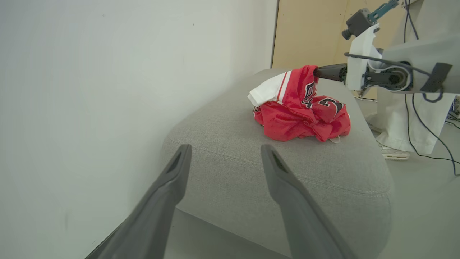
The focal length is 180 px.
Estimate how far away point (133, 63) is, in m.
0.45
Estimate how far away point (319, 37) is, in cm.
158.5
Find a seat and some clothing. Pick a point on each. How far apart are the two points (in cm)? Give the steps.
Seat: at (251, 165), depth ≈ 36.1 cm
Clothing: at (302, 115), depth ≈ 34.7 cm
Difference in the image plane ≈ 14.3 cm
Depth difference = 36.1 − 34.7 = 1.4 cm
Straight-line distance = √(difference in the image plane² + depth difference²) = √(14.3² + 1.4²) = 14.4 cm
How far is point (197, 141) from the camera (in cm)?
42.0
